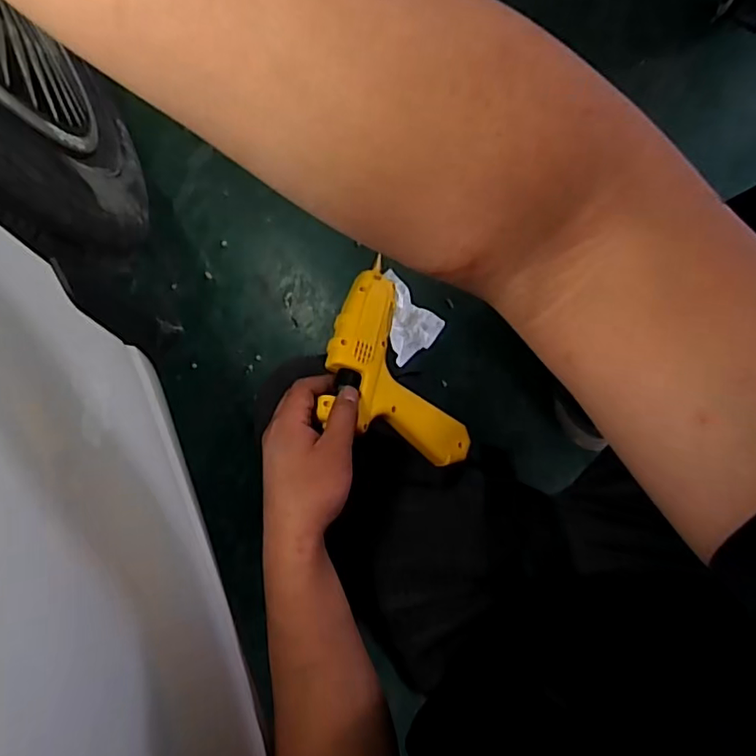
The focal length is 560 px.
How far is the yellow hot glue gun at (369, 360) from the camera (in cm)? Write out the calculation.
Endpoints: (362, 271), (457, 462)
Actual size ≈ 20.1 cm
Size in pixels = √((457 − 362)² + (462 − 271)²) = 213 px
Distance = focal length × actual size ÷ size in pixels = 560 × 20.1 ÷ 213 = 52.8 cm
